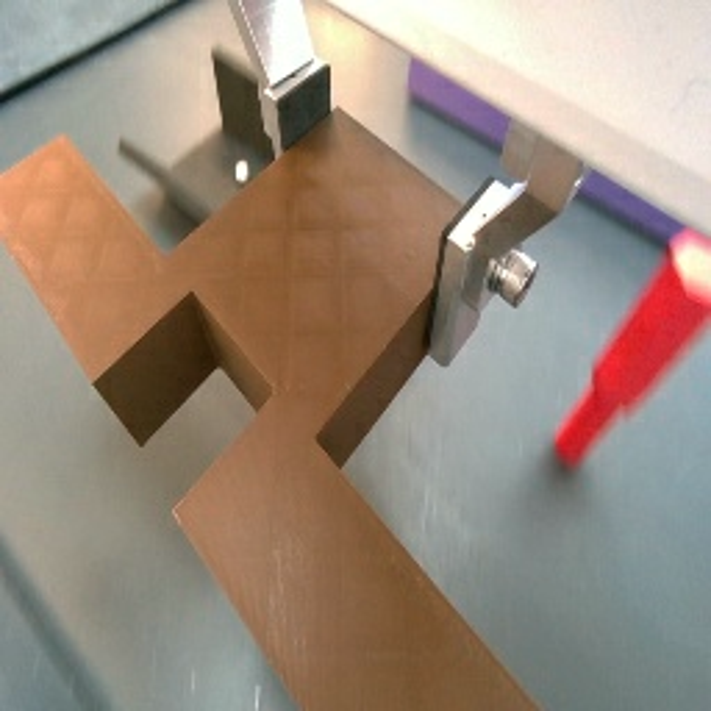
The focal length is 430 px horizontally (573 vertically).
### How much distance lies between pixel 659,417 and pixel 268,554, point to point?
1: 0.169 m 2: 0.239 m
2

### Range to pixel 268,554?
1: 0.145 m 2: 0.087 m
2

### Of pixel 273,640 and pixel 642,590, which sits deeper in the scene?
1: pixel 642,590 2: pixel 273,640
1

### Find the depth of pixel 409,276.
1: 0.121 m 2: 0.079 m 3: 0.051 m
1

### Work out how far pixel 659,417 is from the camera's viewpoint.
1: 0.146 m 2: 0.091 m 3: 0.235 m
3

### 0.09 m: is pixel 554,454 farther than that from the camera?
1: Yes 2: No
1

### What's the distance to pixel 195,490 from the camera position?
1: 0.093 m 2: 0.148 m
1

### Could you tell me how far apart pixel 195,490 and pixel 642,590 really are?
1: 0.204 m 2: 0.438 m
1

